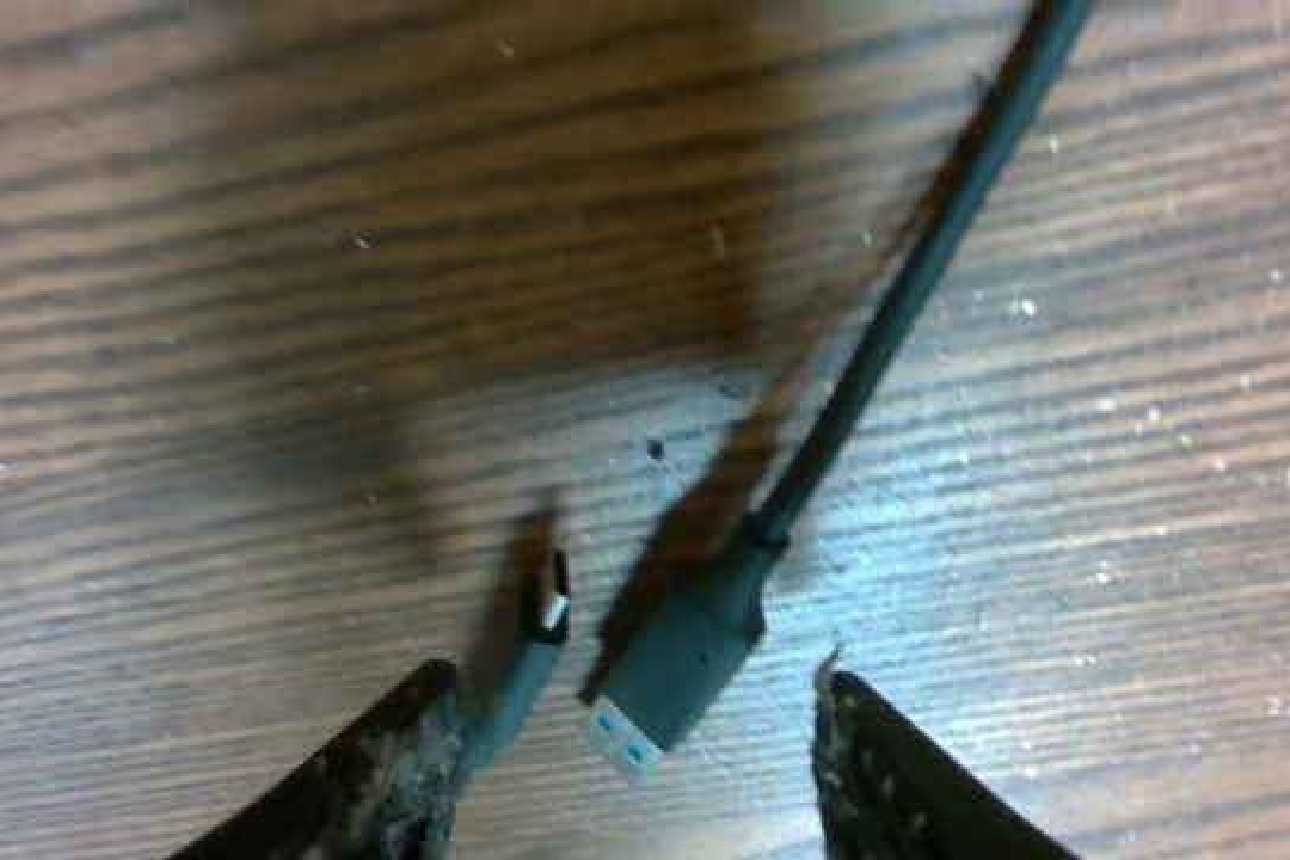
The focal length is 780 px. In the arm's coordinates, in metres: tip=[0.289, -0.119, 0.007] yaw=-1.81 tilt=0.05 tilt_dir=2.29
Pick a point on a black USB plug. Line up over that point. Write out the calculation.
Black USB plug: pixel (698, 636)
Spot straight below the gripper: (645, 645)
Gap right in the image ≈ 0.008 m
Gap up in the image ≈ 0.003 m
Image right, in the arm's axes = (cos(yaw), sin(yaw)) = (cos(-1.81), sin(-1.81)) = (-0.237, -0.972)
Image up, in the arm's axes = (-sin(yaw), cos(yaw)) = (0.972, -0.237)
Move = gap right · image right + gap up · image up = 0.008 · (-0.237, -0.972) + 0.003 · (0.972, -0.237) = (0.001, -0.008) m
New position = tip + move = (0.289, -0.119) + (0.001, -0.008) = (0.290, -0.127) m
Length of the move = √(0.001² + (-0.008)²) = 0.008 m
Lined up to begin with (within 0.02 m)? 0.008 < 0.02, so yes
